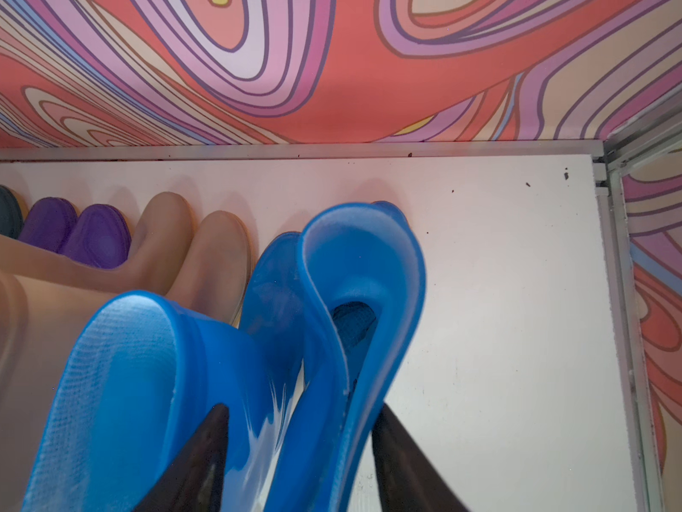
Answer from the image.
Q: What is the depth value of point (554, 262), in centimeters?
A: That's 36.9 centimeters.
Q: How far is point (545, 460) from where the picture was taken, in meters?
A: Point (545, 460) sits about 0.333 meters away.
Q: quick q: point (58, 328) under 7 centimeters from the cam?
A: no
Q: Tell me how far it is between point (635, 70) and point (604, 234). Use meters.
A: Somewhere around 0.166 meters.
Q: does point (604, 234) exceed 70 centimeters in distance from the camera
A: no
